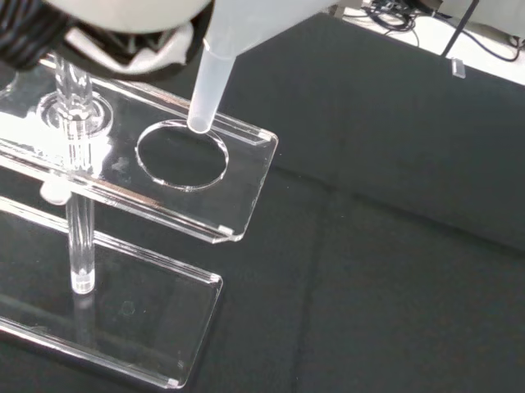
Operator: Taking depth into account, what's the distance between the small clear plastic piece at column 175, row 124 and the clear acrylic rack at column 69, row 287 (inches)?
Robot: 7.6 inches
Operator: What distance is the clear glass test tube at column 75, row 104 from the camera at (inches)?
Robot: 9.2 inches
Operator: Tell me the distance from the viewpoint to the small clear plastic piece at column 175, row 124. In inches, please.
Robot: 10.0 inches
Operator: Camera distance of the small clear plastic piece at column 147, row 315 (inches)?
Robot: 15.1 inches
